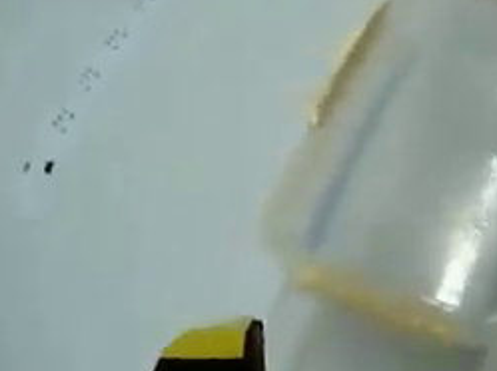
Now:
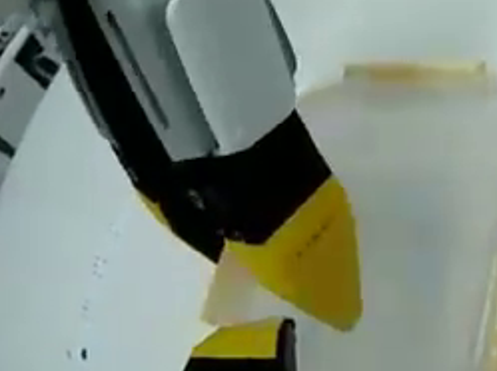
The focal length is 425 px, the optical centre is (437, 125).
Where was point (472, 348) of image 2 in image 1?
[488, 205]
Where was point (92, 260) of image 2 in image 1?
[80, 70]
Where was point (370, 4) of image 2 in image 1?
out of view
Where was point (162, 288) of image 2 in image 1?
[172, 106]
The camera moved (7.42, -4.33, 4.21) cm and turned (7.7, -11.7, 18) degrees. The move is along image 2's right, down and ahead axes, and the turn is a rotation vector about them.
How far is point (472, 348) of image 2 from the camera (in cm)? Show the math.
Same point in image 1: (488, 205)
Lens distortion: too large to triangulate
Depth by eye ≈ 16.9 cm
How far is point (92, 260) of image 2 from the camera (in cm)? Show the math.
Same point in image 1: (80, 70)
Lens distortion: too large to triangulate
Depth by eye ≈ 27.4 cm
